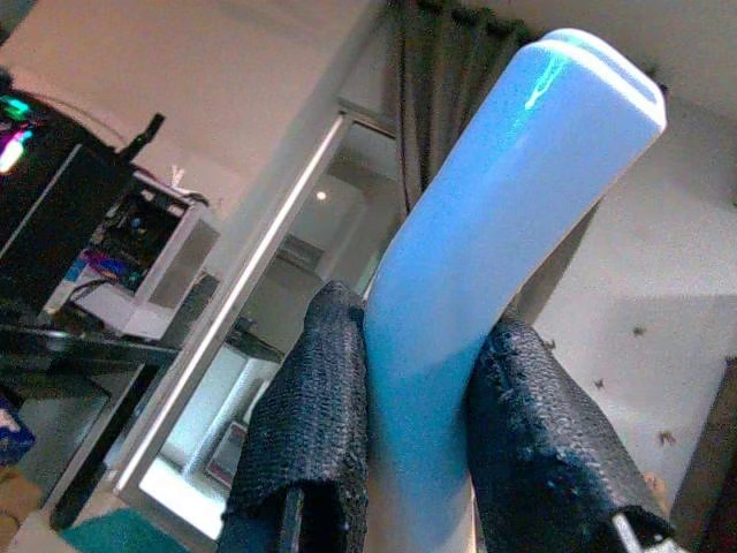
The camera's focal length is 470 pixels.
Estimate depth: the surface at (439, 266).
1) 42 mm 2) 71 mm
2
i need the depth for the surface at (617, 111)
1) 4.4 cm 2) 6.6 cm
2
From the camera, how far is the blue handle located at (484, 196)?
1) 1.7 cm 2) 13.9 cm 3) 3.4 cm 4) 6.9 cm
4
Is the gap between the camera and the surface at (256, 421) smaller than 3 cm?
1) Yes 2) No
2
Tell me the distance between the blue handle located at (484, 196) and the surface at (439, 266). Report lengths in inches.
0.5 in
